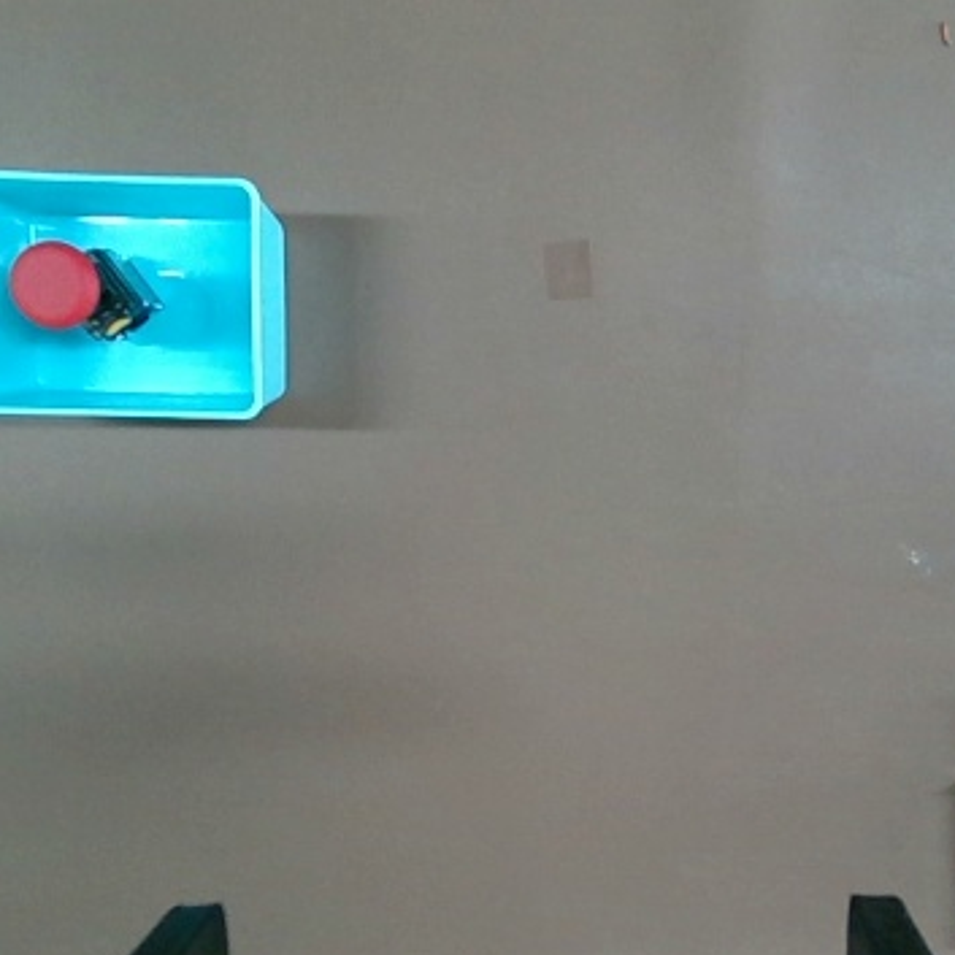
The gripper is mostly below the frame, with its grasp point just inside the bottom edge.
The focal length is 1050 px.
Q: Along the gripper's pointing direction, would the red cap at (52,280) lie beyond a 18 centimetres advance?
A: yep
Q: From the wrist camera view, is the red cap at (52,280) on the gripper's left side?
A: yep
